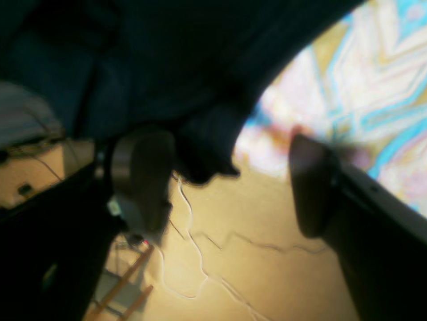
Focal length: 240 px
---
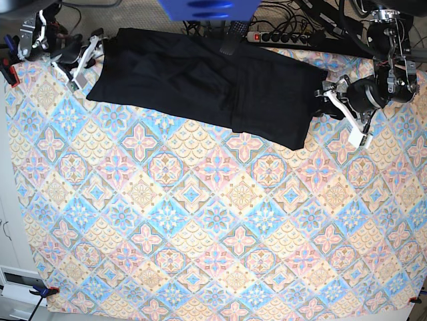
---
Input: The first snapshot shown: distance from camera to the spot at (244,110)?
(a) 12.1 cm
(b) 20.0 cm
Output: a
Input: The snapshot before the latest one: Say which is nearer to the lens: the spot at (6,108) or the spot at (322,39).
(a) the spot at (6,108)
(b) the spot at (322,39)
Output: b
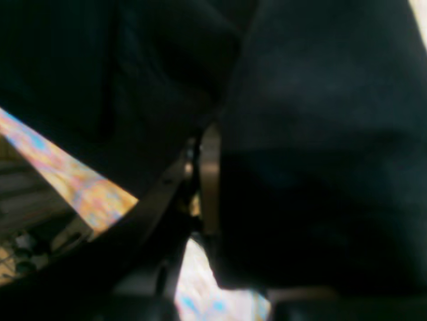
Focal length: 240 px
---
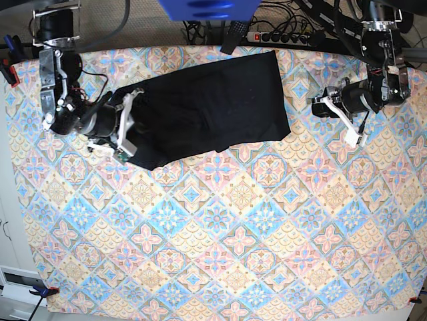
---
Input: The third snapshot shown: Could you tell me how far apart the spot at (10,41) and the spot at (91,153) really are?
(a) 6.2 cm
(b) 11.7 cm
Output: b
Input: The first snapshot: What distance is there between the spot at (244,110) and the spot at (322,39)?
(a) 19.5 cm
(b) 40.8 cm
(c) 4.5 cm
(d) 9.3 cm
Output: c
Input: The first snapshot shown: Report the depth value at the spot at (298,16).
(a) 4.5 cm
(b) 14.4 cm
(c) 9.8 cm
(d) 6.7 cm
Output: c
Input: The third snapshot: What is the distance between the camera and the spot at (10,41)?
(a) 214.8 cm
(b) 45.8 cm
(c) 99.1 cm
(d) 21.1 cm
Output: d
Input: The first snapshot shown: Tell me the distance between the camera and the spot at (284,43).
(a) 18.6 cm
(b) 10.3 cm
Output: b
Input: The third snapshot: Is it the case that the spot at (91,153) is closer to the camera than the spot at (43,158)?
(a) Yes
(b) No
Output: a
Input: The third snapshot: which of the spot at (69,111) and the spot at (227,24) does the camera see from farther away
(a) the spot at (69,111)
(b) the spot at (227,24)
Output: a
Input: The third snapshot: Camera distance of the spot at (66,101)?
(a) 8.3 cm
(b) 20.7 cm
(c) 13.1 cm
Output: b
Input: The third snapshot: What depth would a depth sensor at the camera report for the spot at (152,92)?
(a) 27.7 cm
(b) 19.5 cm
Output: b
